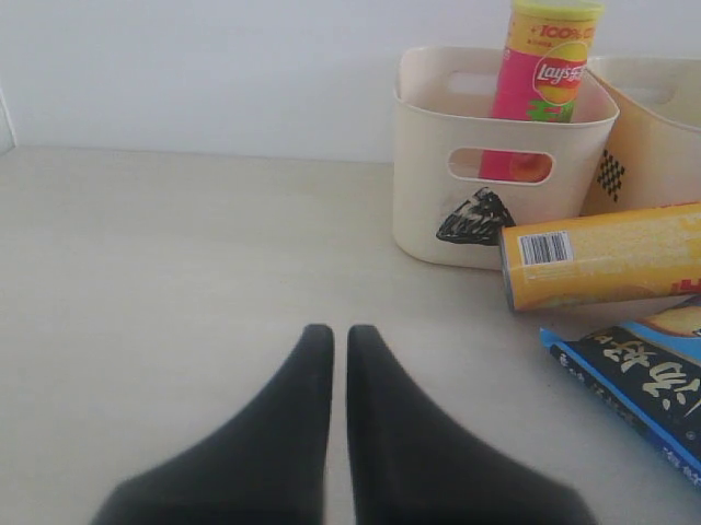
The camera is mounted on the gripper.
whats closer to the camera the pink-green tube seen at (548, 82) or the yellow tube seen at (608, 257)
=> The yellow tube
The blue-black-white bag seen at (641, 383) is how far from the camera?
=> 29.7 centimetres
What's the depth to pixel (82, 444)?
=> 32.1 centimetres
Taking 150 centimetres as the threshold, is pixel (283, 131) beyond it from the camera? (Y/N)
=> N
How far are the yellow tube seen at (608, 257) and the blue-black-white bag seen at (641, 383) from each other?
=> 8.7 centimetres
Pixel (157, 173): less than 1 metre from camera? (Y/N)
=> Y
